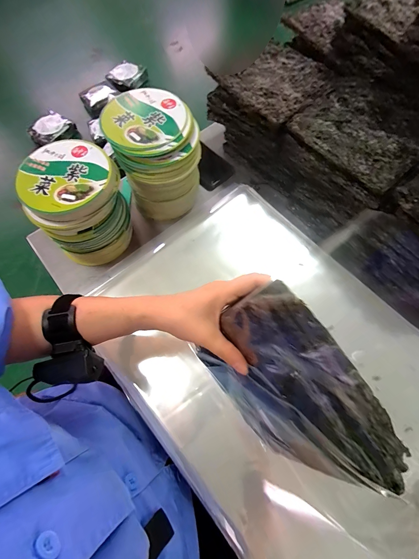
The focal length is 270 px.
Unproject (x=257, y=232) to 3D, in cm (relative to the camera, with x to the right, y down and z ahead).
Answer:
(9.5, -9.4, 53.6)

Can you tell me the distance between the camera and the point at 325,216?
0.51m

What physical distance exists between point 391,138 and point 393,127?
2.4 centimetres

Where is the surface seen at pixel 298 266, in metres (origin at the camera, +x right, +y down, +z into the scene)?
(0.172, -0.025, 0.521)

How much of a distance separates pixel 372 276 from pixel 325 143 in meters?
0.25

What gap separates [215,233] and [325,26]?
50.1 cm

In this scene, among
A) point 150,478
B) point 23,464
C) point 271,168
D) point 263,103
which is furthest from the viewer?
point 271,168

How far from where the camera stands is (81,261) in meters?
0.50

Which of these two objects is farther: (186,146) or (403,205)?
(186,146)

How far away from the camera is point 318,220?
0.53 metres

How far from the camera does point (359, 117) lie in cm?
45.9

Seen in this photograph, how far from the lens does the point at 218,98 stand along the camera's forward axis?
53.1 cm

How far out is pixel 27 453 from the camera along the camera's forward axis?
0.721 feet

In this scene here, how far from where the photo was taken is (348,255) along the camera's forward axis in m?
0.51

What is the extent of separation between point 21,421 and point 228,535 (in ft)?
1.04

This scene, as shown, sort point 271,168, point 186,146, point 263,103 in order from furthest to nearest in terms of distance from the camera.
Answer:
1. point 271,168
2. point 263,103
3. point 186,146

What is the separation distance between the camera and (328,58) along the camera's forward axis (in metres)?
0.54

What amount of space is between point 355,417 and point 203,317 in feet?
0.52

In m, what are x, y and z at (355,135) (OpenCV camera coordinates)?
(0.242, -0.239, 0.447)

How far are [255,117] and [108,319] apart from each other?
0.45m

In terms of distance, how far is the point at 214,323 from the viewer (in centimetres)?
27.7

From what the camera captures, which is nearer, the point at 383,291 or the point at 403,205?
the point at 403,205

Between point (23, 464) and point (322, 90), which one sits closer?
point (23, 464)
